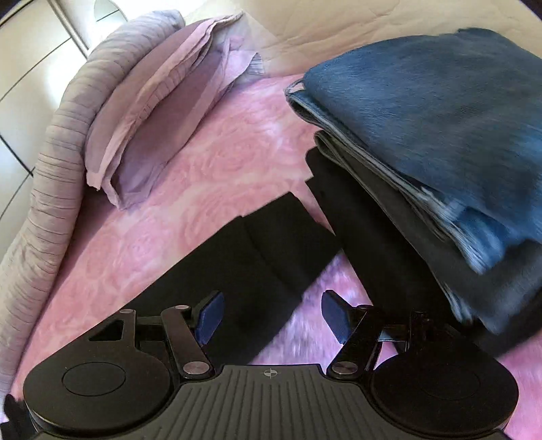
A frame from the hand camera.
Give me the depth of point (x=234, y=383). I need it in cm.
5.0 cm.
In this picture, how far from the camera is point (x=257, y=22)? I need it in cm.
37.0 cm.
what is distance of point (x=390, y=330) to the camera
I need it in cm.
7.5 cm.
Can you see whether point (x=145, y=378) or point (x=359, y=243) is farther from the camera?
Point (x=359, y=243).
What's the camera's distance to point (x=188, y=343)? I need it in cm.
6.6 cm.
